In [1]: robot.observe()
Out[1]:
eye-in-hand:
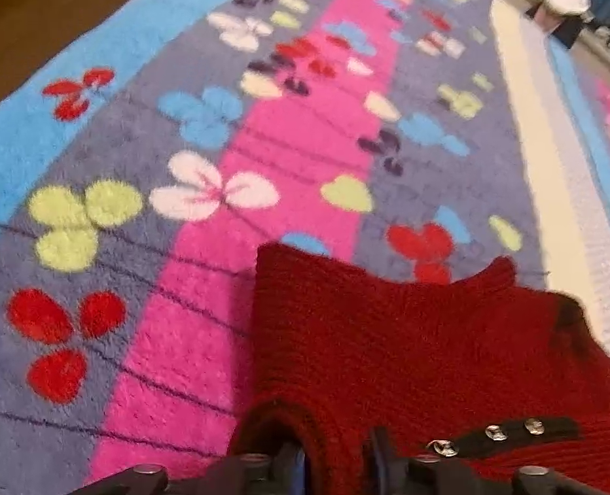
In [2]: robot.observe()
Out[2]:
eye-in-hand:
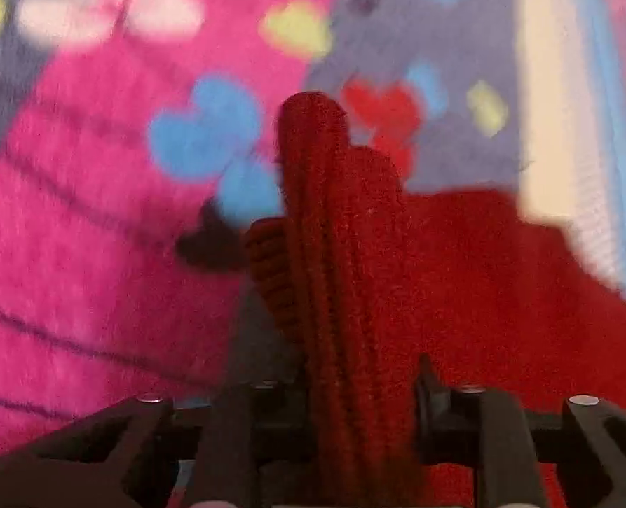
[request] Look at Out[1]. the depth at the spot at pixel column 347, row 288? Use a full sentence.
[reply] The distance between the lens and the spot at pixel column 347, row 288 is 25.3 cm.
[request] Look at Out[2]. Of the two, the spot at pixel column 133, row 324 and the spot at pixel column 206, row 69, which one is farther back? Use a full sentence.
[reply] Seen from the camera, of the spot at pixel column 133, row 324 and the spot at pixel column 206, row 69 the further one is the spot at pixel column 206, row 69.
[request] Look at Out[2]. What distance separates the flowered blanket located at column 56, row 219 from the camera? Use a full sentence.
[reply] Along the camera's viewing axis, the flowered blanket located at column 56, row 219 is 16.8 cm out.
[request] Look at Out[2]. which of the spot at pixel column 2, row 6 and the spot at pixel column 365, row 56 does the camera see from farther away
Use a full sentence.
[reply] Comparing how far the spot at pixel column 2, row 6 and the spot at pixel column 365, row 56 are from the camera, the farther is the spot at pixel column 365, row 56.
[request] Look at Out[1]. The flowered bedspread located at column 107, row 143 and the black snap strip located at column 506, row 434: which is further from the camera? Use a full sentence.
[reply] In terms of distance to the camera, between the flowered bedspread located at column 107, row 143 and the black snap strip located at column 506, row 434 the larger belongs to the flowered bedspread.
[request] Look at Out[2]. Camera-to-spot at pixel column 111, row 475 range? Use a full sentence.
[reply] The range from the camera to the spot at pixel column 111, row 475 is 6.8 cm.
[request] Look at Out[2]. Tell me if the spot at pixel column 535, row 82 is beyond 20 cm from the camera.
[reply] yep
